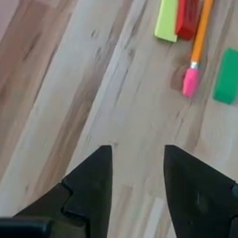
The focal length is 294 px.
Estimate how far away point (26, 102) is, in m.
0.239
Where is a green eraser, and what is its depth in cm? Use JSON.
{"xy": [229, 77], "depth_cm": 27.0}
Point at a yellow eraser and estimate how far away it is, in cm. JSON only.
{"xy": [166, 15], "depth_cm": 26.6}
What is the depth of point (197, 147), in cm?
26.4
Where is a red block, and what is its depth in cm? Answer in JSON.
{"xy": [188, 8], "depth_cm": 26.0}
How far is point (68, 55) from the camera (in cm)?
24.9
